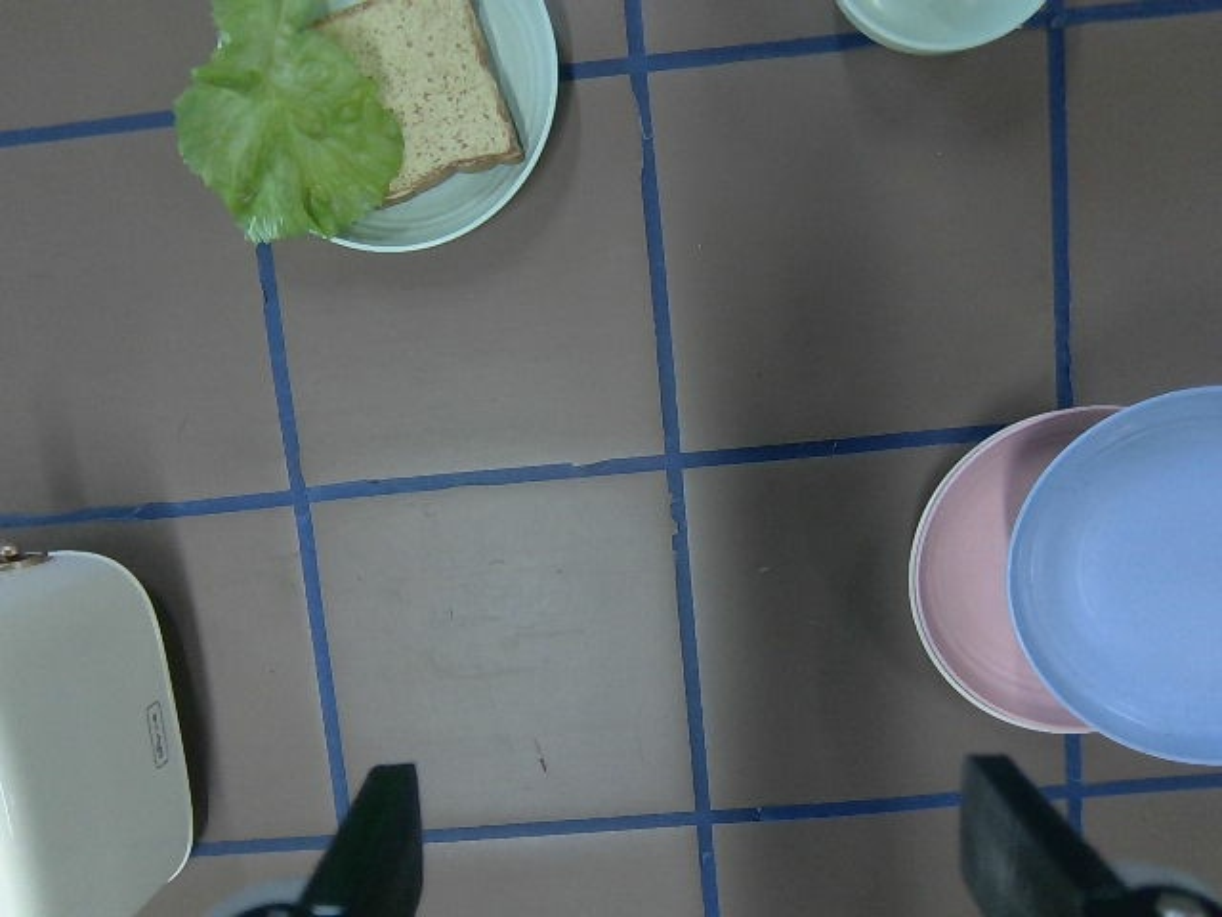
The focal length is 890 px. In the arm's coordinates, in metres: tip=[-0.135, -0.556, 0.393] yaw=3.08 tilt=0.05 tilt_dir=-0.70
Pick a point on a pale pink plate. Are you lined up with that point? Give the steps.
Pale pink plate: at (961, 545)
Where the gripper would land: (666, 499)
Error right in the image ≈ 0.182 m
Error up in the image ≈ -0.030 m
Image right, in the arm's axes = (cos(yaw), sin(yaw)) = (cos(3.08), sin(3.08)) = (-0.998, 0.062)
Image up, in the arm's axes = (-sin(yaw), cos(yaw)) = (-0.062, -0.998)
Move = error right × image right + error up × image up = 0.182 × (-0.998, 0.062) + (-0.030) × (-0.062, -0.998) = (-0.180, 0.041) m
New position = tip + move = (-0.135, -0.556) + (-0.180, 0.041) = (-0.315, -0.515) m
Length of the move = √((-0.180)² + 0.041²) = 0.185 m
Lined up (within 0.02 m)? 0.185 ≥ 0.02, so no
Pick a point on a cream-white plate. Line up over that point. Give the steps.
Cream-white plate: at (468, 199)
Where the gripper would land: (666, 499)
Error right in the image ≈ -0.117 m
Error up in the image ≈ 0.186 m
Image right, in the arm's axes = (cos(yaw), sin(yaw)) = (cos(3.08), sin(3.08)) = (-0.998, 0.062)
Image up, in the arm's axes = (-sin(yaw), cos(yaw)) = (-0.062, -0.998)
Move = error right × image right + error up × image up = -0.117 × (-0.998, 0.062) + 0.186 × (-0.062, -0.998) = (0.105, -0.193) m
New position = tip + move = (-0.135, -0.556) + (0.105, -0.193) = (-0.030, -0.749) m
Length of the move = √(0.105² + (-0.193)²) = 0.220 m
Lined up before the move (within 0.02 m)? 0.220 ≥ 0.02, so no
